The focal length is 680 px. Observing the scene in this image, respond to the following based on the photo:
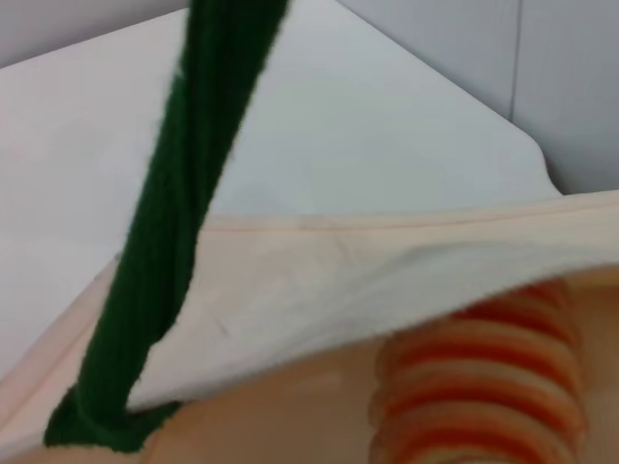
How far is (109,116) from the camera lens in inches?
22.78

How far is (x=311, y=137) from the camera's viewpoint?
0.514 m

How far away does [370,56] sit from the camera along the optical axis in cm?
59.6

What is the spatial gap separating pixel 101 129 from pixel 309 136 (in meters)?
0.177

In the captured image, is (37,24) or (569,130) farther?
(37,24)

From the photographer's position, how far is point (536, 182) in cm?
43.6

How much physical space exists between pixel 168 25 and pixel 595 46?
17.68 inches

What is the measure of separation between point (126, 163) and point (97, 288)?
135 millimetres

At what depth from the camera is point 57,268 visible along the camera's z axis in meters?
0.442

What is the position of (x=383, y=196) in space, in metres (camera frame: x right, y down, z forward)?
(0.048, -0.023, 0.449)

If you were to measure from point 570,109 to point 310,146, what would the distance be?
7.09 inches

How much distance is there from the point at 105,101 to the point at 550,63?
0.368 m

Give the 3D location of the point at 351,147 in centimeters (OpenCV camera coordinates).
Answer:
(3.0, -6.1, 49.7)

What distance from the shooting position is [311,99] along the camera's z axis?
557 millimetres

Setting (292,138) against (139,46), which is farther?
(139,46)

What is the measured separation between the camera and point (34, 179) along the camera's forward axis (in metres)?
0.522

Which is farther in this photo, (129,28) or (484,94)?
(129,28)

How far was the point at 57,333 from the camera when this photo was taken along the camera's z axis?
390mm

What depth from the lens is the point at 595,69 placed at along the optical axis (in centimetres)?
39.8

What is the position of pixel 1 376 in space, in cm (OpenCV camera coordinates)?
(-16.7, 7.8, 37.9)

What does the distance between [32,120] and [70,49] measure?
5.17 inches
